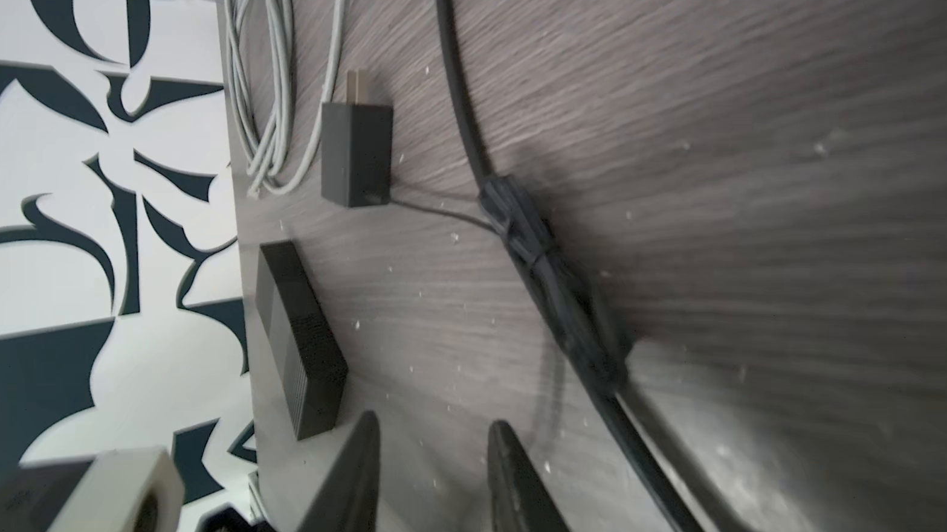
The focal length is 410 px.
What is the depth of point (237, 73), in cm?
46.6
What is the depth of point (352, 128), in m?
0.194
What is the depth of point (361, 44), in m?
0.233
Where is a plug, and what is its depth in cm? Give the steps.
Location: (355, 122)
Edges: (354, 207), (358, 71)
Apparent size = √((358 - 354)² + (207 - 71)²) = 136 px
Actual size ≈ 6.8 cm
Depth = focal length · actual size / apparent size = 410 · 6.8 / 136 = 20.5 cm
